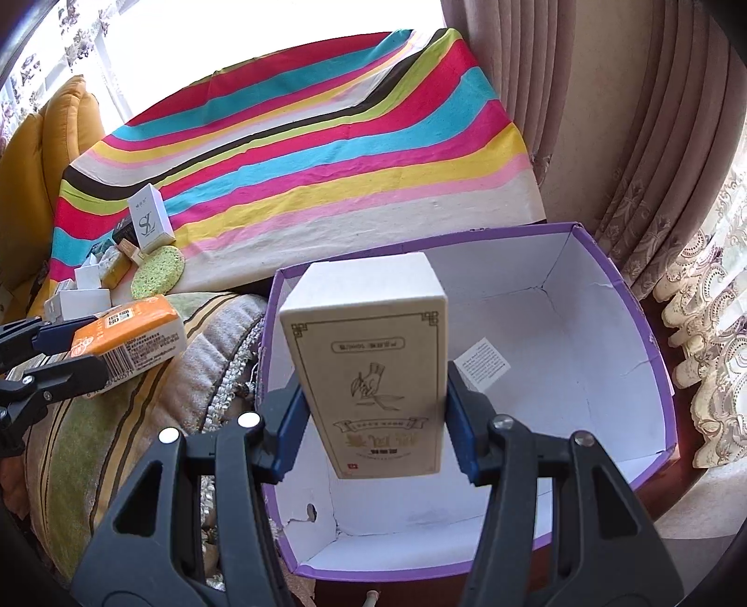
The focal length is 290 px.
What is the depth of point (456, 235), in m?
0.239
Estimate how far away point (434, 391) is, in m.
0.093
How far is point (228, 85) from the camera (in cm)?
50.5
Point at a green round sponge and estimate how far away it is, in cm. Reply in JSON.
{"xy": [162, 268], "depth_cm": 25.2}
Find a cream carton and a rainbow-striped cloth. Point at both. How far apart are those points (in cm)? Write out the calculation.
Cream carton: pixel (364, 325), depth: about 8.4 cm
Rainbow-striped cloth: pixel (327, 148), depth: about 36.8 cm
Offset across the image: about 22.1 cm
Depth offset = 36.8 - 8.4 = 28.4 cm
Total distance = sqrt(offset across the image^2 + depth offset^2) = sqrt(22.1^2 + 28.4^2) = 36.0 cm
